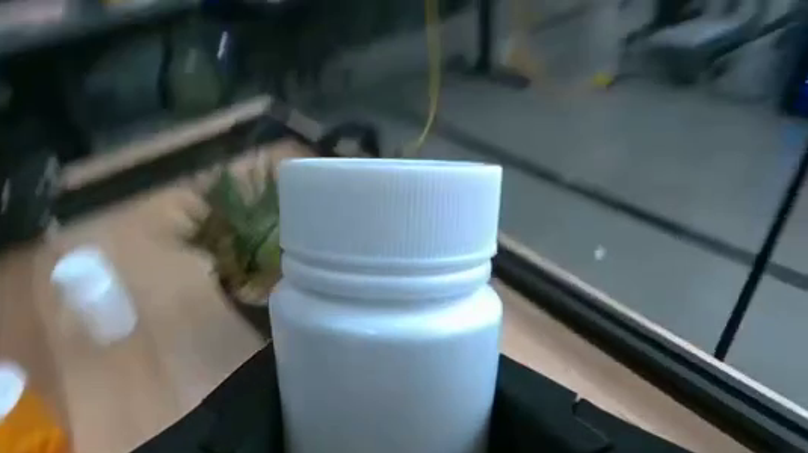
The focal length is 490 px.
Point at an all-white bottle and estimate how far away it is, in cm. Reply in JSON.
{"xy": [387, 340], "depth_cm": 6.8}
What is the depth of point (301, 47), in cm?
325.0
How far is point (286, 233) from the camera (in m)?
0.07
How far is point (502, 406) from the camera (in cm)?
7.9
